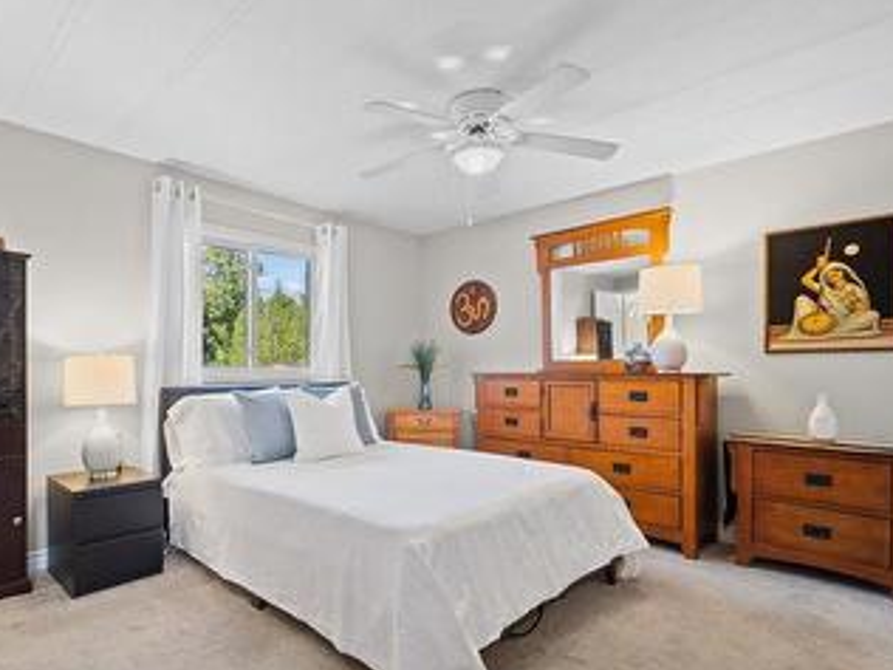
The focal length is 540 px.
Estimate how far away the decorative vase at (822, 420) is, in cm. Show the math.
Endpoints: (822, 394), (822, 440)
Real span ≈ 26.0 cm
Span in the image = 440 - 394 = 46 px
Distance from the camera = focal length × real span / span in the image = 540 × 26.0 / 46 = 305.2 cm
